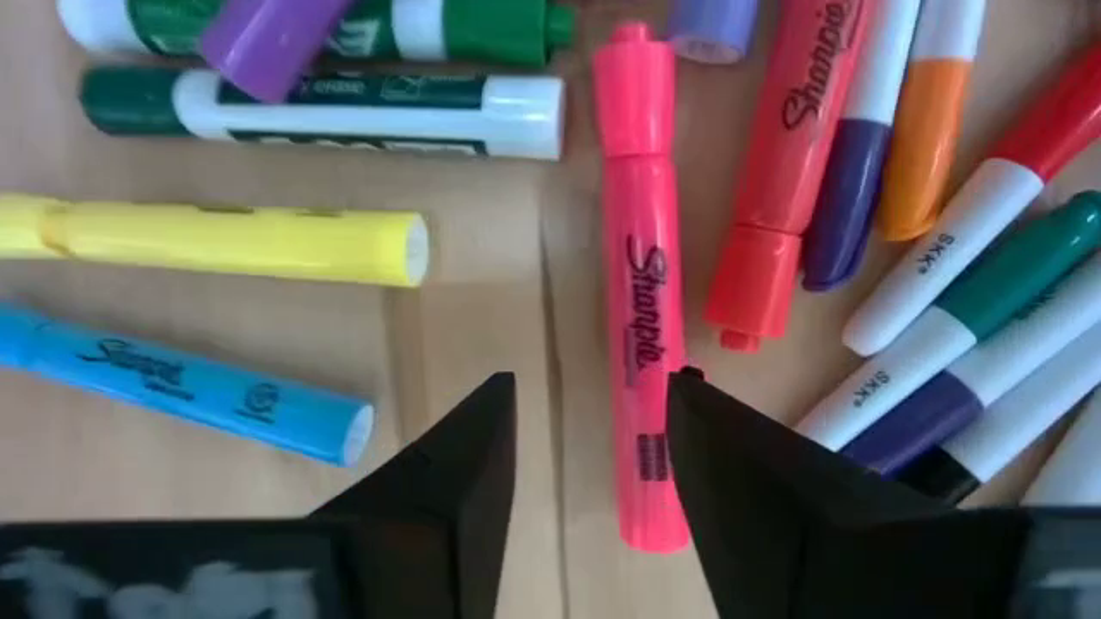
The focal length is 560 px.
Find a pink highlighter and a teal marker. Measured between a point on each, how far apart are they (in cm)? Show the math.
Pink highlighter: pixel (632, 69), depth ≈ 12.2 cm
Teal marker: pixel (1053, 241), depth ≈ 12.2 cm
Offset across the image ≈ 10.0 cm
Depth offset = 12.2 - 12.2 = 0.0 cm
Distance = sqrt(offset across the image^2 + depth offset^2) = sqrt(10.0^2 + 0.0^2) = 10.0 cm
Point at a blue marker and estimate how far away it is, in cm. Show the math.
Pixel: (315, 422)
Edges: (173, 414), (189, 354)
Size in pixels = sqrt((189 - 173)^2 + (414 - 354)^2) = 62 px
Physical size ≈ 1.6 cm
Distance from the camera = focal length * physical size / size in pixels = 560 * 1.6 / 62 = 14.5 cm
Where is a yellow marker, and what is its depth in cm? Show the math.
Pixel: (334, 246)
Edges: (213, 271), (215, 209)
Size in pixels = sqrt((215 - 213)^2 + (271 - 209)^2) = 62 px
Physical size ≈ 1.5 cm
Distance from the camera = focal length * physical size / size in pixels = 560 * 1.5 / 62 = 13.5 cm
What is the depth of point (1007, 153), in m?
0.12
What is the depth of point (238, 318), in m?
0.16
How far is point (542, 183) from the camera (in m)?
0.14
